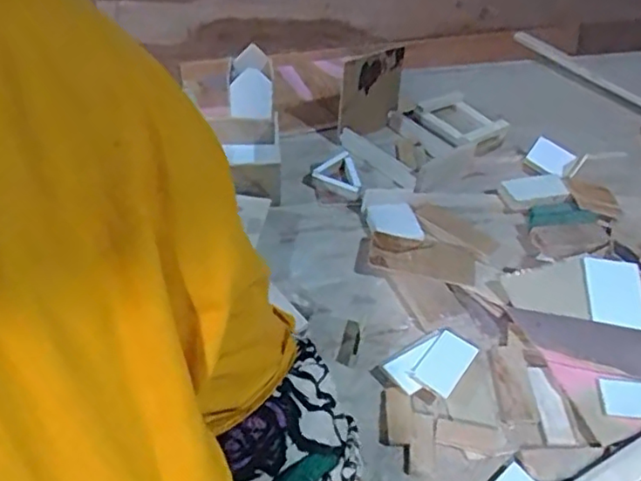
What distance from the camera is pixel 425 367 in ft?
2.105

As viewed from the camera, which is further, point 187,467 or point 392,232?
point 392,232

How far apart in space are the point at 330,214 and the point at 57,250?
662mm

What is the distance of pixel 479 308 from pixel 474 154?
0.944 ft

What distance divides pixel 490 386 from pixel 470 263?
180mm

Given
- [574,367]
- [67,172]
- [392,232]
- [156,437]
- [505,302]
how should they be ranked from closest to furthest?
[67,172]
[156,437]
[574,367]
[505,302]
[392,232]

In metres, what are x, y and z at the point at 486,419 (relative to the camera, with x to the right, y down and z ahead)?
(0.168, 0.181, 0.619)

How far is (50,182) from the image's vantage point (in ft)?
0.604

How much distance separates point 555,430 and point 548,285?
0.179 meters

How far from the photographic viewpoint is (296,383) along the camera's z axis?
1.250 ft

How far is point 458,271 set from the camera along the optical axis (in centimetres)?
75.1

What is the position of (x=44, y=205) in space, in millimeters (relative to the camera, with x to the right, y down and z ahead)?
(-83, -11, 184)

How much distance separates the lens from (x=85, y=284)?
0.195 m

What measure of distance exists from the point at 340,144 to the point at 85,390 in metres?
0.786

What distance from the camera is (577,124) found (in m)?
1.183

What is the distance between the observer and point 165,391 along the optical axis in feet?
0.712

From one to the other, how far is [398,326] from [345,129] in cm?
36.6

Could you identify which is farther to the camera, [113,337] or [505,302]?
[505,302]

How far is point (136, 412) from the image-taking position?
0.689ft

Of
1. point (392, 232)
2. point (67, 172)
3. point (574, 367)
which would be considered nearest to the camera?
point (67, 172)

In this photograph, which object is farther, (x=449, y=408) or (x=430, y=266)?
(x=430, y=266)

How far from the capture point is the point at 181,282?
8.85 inches

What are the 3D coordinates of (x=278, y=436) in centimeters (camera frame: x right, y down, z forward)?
(-2.5, 11.7, 36.3)
